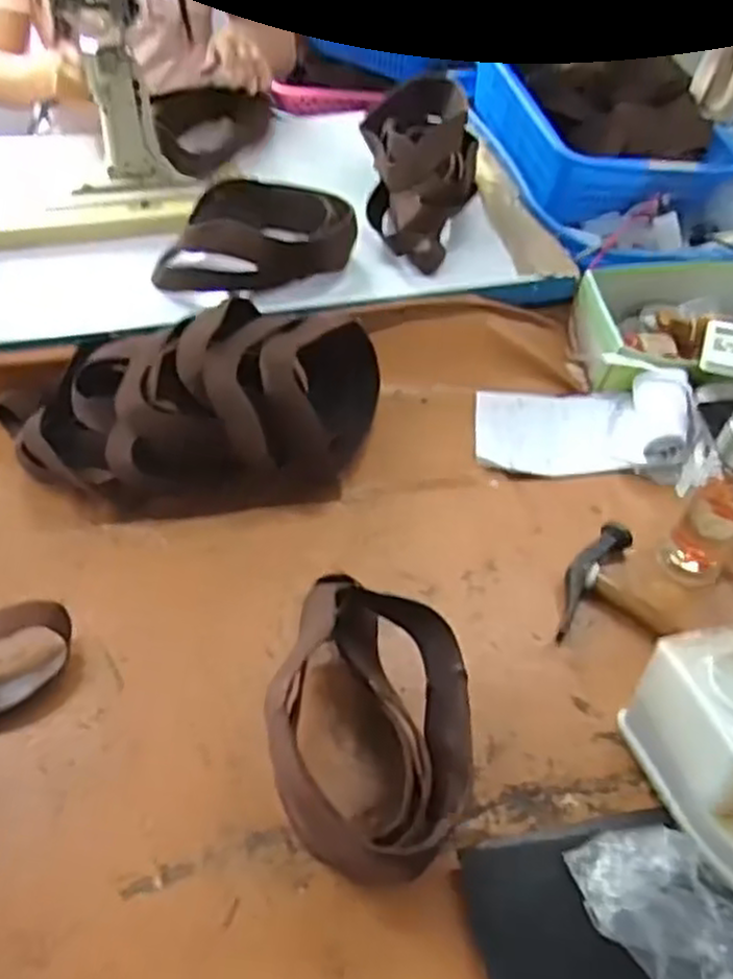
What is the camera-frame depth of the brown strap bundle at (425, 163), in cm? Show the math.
Edges: (414, 77), (429, 274)
Actual size parallel to the image plane ≈ 27.0 cm
Size in pixels = sqrt((429 - 414)^2 + (274 - 77)^2) = 198 px
Focal length ≈ 780 px
Distance = focal length * actual size / size in pixels = 780 * 27.0 / 198 = 106.4 cm
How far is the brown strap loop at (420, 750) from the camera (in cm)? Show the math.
Edges: (350, 576), (367, 886)
Actual size parallel to the image plane ≈ 25.7 cm
Size in pixels = sqrt((367 - 350)^2 + (886 - 576)^2) = 310 px
Distance = focal length * actual size / size in pixels = 780 * 25.7 / 310 = 64.7 cm
